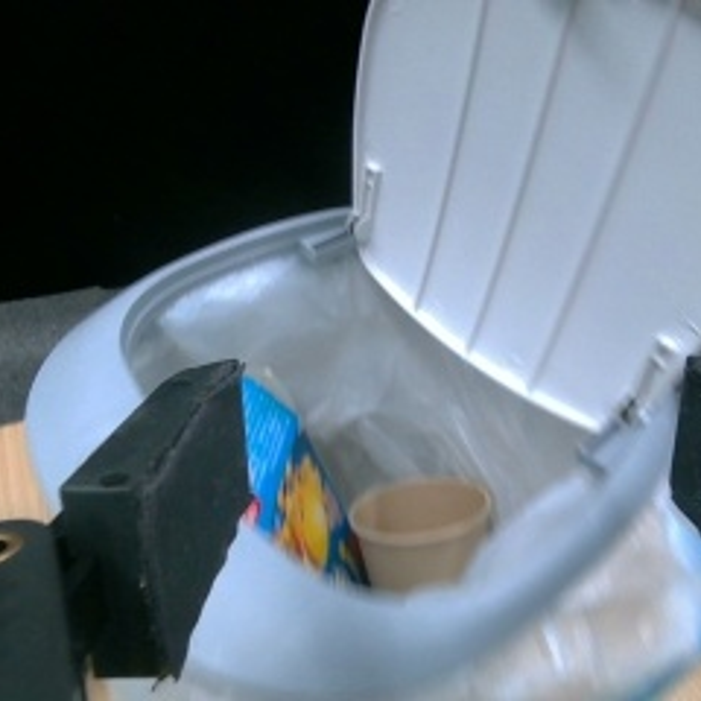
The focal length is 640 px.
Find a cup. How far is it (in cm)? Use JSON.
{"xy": [422, 518], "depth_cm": 36.0}
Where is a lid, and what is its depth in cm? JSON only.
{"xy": [585, 132], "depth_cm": 20.5}
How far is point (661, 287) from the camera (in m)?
0.20
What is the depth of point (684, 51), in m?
0.18
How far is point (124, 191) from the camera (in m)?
1.32
